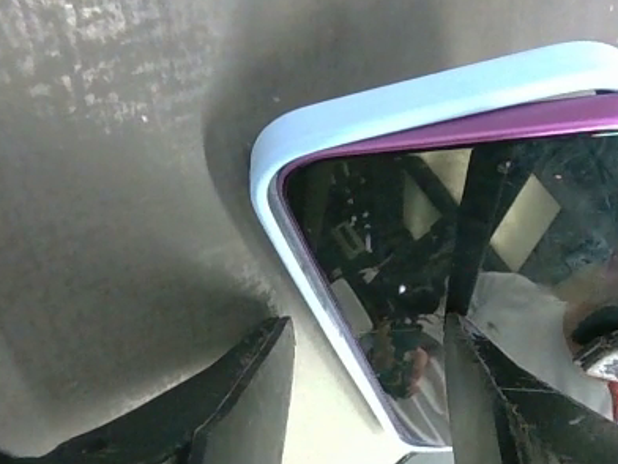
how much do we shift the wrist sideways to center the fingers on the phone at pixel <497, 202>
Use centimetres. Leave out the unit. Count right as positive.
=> 2.5
